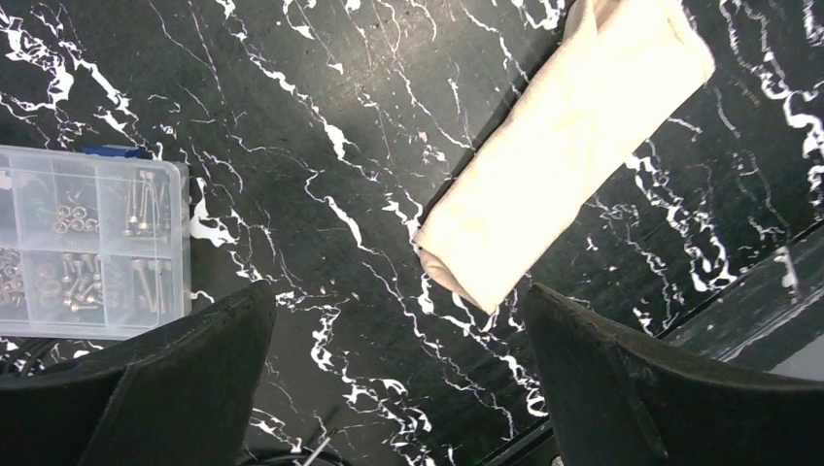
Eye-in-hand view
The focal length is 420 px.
- lateral correction for the coarse-woven beige napkin near (631, 63): Right
- forward distance from fingertips along the gripper's pointing direction to the coarse-woven beige napkin near (631, 63): 21.4 cm
